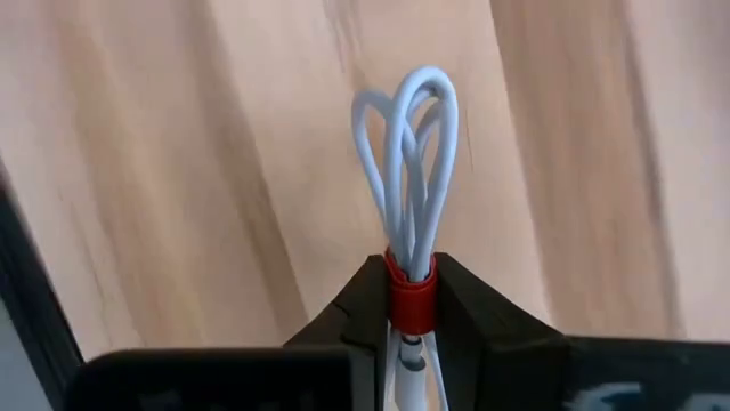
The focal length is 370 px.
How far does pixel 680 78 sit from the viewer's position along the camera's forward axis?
0.114 meters

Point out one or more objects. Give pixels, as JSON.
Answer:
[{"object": "whitish cable", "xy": [410, 170]}]

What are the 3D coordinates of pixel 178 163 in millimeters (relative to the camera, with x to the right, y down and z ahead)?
(-70, -15, 133)

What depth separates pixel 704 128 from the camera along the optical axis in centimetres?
11.7

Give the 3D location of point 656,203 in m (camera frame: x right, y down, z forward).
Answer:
(0.095, 0.000, 0.123)

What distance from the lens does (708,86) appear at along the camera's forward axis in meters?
0.114

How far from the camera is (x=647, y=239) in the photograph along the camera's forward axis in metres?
0.125

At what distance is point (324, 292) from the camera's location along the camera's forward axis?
0.456 ft

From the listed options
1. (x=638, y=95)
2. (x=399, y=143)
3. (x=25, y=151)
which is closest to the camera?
(x=399, y=143)

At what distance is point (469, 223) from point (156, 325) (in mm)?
129

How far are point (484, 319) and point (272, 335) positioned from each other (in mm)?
103

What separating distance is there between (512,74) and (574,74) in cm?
1.9

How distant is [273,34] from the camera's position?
0.400ft

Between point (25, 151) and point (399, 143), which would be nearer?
point (399, 143)

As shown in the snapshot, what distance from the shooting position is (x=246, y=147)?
0.131 m

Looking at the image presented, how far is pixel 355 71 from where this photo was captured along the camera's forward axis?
12.2 centimetres

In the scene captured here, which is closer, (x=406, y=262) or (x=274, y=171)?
(x=406, y=262)

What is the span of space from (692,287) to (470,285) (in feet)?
0.331
